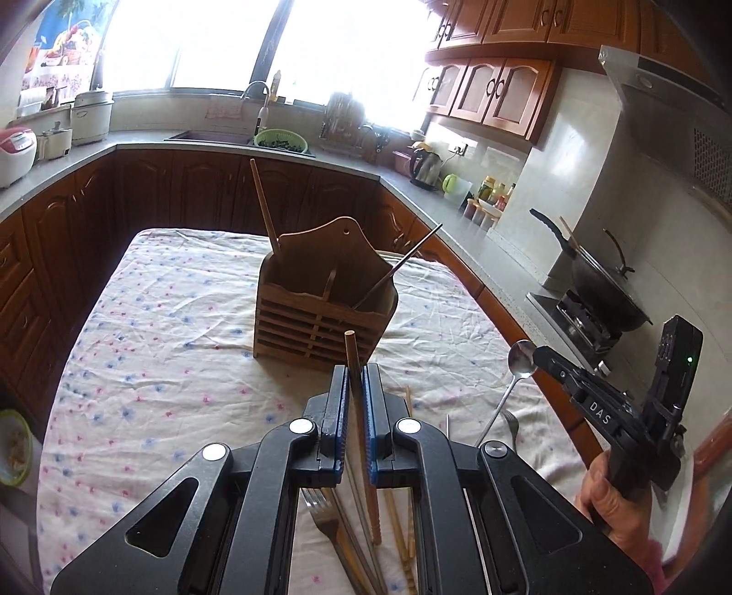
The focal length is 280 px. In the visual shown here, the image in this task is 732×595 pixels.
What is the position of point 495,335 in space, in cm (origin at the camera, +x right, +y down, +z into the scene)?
(32.1, 7.8, 57.1)

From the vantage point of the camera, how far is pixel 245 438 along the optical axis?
10.05 inches

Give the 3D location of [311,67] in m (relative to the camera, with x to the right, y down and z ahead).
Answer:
(-0.281, -1.621, 1.462)

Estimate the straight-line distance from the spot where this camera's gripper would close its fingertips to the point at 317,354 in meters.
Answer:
0.213

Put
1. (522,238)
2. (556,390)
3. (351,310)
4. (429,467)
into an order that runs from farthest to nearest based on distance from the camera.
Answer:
(522,238)
(556,390)
(351,310)
(429,467)

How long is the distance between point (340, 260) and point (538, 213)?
709 millimetres

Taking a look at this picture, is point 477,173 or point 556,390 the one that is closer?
point 556,390

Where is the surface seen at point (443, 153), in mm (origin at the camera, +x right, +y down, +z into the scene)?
(642, -1036, 1730)

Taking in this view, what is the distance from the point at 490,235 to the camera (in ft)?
3.500

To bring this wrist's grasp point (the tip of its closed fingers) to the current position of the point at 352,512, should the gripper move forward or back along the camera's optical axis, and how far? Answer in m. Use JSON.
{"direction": "forward", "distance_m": 0.093}

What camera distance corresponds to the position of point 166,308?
13.74 inches

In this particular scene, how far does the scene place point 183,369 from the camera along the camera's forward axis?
29.0cm

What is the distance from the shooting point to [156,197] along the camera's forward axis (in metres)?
1.121

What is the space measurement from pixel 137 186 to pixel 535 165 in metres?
1.819

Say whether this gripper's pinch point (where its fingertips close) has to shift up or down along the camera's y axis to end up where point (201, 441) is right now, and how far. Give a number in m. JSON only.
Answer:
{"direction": "down", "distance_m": 0.109}

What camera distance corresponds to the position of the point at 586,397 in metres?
0.139

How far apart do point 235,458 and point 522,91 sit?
1.400 metres

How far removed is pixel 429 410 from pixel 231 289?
355 millimetres

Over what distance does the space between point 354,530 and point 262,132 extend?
1718mm

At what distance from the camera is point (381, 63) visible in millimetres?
1527

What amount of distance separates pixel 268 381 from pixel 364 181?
1283 mm

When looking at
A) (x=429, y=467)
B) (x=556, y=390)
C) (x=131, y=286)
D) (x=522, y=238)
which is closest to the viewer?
(x=429, y=467)

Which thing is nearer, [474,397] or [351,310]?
[351,310]

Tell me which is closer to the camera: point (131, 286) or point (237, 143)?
point (131, 286)

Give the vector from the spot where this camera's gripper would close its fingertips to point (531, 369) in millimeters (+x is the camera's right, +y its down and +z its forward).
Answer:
(167, 30, 88)

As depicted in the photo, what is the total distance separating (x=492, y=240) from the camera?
1044 millimetres

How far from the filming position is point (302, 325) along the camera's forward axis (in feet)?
1.025
